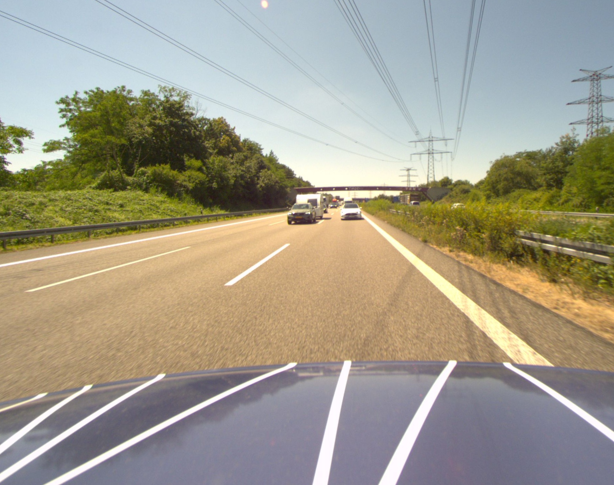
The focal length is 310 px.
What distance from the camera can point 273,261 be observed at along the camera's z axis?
9309mm

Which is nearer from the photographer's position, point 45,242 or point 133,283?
point 133,283

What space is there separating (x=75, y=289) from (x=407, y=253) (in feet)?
27.5

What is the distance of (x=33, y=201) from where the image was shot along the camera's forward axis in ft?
68.8

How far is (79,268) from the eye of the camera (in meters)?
10.0

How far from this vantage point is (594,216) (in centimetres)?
2705

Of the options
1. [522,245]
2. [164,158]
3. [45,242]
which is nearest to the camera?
[522,245]

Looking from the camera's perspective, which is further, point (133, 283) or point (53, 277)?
point (53, 277)

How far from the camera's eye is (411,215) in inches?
725

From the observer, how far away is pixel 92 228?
17847 mm

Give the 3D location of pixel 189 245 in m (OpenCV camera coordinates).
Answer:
(-4.96, 0.03, 14.39)

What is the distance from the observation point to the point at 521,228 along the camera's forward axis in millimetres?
6842

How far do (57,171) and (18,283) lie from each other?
40514 millimetres

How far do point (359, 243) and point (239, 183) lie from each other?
4285 cm

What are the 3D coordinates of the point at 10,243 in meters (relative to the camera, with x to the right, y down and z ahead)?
(-13.25, -0.10, 16.19)

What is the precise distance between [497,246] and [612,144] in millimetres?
32831

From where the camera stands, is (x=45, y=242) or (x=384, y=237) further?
(x=45, y=242)

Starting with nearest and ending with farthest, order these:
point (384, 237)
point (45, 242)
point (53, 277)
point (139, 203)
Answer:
point (53, 277), point (384, 237), point (45, 242), point (139, 203)

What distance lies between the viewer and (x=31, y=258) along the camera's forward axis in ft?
41.1

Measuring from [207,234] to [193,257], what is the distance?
8.42 metres

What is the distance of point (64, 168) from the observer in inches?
1602

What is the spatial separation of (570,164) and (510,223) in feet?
144

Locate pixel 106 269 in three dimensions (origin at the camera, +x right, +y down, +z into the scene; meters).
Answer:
(-5.44, 0.66, 9.61)
